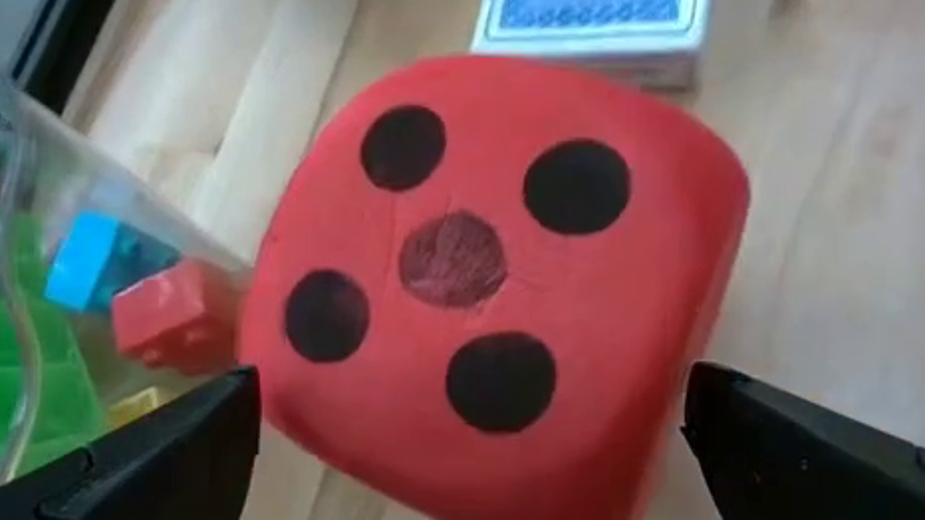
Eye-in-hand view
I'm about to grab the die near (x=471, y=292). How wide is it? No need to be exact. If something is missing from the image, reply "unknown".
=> I'd say 76 mm.
